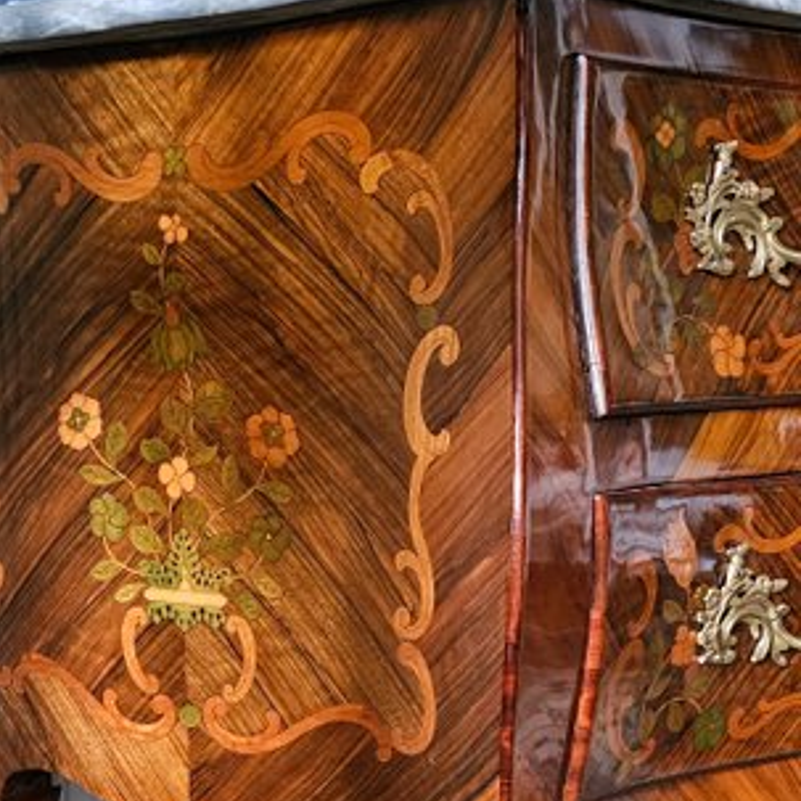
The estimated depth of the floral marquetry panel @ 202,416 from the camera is 59 inches.
